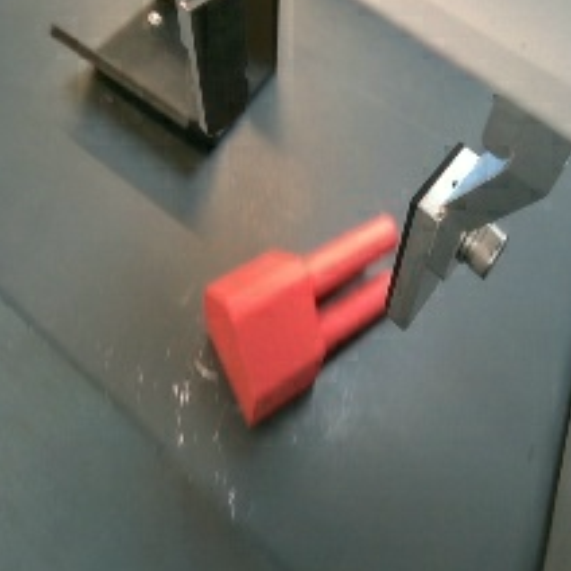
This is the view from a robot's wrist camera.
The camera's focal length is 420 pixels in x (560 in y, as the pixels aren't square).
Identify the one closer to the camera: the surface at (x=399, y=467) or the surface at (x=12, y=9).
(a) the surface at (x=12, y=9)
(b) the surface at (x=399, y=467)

b

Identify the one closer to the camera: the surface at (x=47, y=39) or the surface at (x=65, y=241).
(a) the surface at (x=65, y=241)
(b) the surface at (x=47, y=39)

a

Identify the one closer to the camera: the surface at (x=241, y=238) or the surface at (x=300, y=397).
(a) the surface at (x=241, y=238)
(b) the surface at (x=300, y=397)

b

